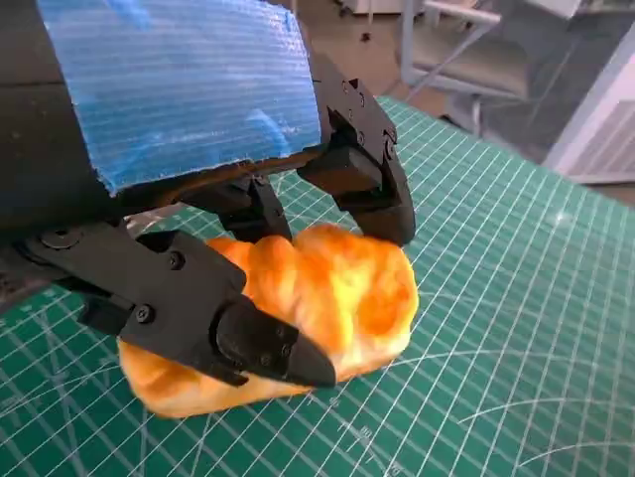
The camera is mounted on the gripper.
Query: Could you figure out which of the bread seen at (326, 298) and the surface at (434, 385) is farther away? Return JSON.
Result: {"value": "surface at (434, 385)"}
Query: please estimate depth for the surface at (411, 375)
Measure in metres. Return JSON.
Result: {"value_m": 0.161}
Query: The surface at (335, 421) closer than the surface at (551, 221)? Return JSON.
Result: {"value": true}
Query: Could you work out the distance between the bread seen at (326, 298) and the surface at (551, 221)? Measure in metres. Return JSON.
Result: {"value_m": 0.193}
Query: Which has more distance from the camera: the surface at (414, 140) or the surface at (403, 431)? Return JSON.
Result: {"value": "surface at (414, 140)"}
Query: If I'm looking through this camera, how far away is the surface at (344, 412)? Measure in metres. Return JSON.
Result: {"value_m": 0.147}
